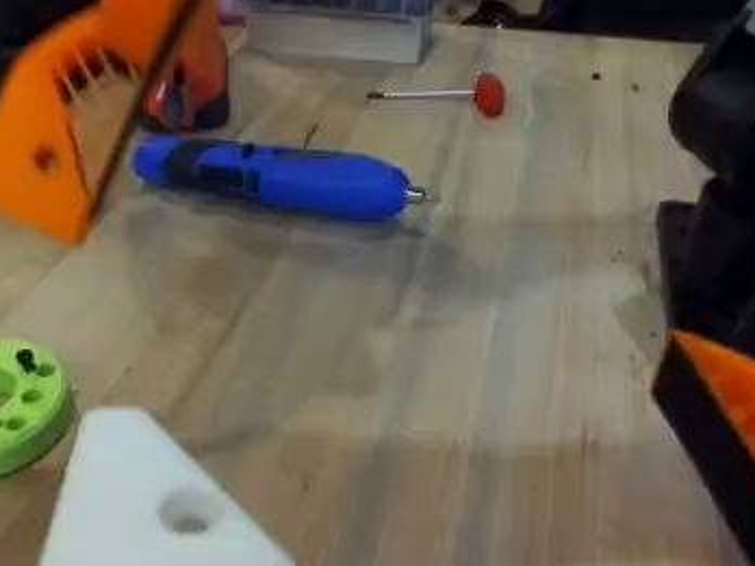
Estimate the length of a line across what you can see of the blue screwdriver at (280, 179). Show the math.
True size ≈ 4.2 cm
Endpoints: (276, 207), (285, 147)
Size in the image = sqrt((285 - 276)^2 + (207 - 147)^2) = 61 px
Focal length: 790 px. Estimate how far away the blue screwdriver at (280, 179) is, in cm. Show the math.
Depth = focal length * true size / size in the image = 790 * 4.2 / 61 = 54.4 cm
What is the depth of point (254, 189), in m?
0.557
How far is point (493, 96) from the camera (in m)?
0.708
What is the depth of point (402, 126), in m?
0.694
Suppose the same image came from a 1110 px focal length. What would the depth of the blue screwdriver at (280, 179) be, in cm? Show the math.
Depth = focal length * true size / size in the image = 1110 * 4.2 / 61 = 76.4 cm
